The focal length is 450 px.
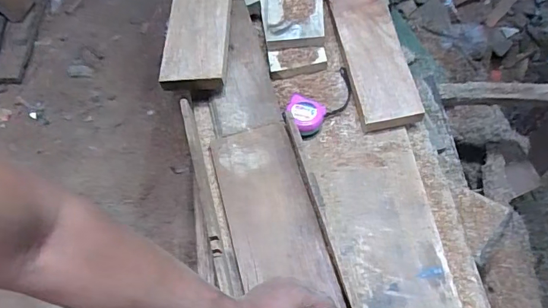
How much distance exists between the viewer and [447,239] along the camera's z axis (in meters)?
0.701

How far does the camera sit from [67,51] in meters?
1.821

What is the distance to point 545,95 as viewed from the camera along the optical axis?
3.349ft

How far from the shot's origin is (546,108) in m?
1.231

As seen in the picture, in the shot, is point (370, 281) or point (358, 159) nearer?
point (370, 281)

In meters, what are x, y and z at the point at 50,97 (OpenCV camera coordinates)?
(-0.832, -0.204, 1.741)

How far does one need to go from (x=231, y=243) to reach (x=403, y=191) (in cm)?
29.4

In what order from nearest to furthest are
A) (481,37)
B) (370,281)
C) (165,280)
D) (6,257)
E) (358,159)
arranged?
(6,257), (165,280), (370,281), (358,159), (481,37)

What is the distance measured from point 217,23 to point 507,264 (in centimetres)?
87.6

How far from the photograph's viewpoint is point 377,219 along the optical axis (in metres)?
0.710

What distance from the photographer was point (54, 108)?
1.715 meters

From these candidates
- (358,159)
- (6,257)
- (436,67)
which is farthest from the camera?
(436,67)

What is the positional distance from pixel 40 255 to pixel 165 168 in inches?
46.67

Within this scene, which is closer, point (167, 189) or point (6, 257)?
point (6, 257)

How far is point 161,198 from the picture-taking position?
1.492m

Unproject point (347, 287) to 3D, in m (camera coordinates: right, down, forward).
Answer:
(0.094, 0.171, 0.563)

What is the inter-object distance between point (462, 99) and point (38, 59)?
156.9 cm

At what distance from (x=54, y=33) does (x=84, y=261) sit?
5.700 ft

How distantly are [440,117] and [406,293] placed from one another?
51.0 centimetres

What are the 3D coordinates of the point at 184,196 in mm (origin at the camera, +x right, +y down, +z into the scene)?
(-288, 140, 1471)

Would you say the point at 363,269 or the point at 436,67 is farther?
the point at 436,67

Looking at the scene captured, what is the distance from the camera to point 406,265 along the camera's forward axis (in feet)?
2.197

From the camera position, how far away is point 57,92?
5.742 ft
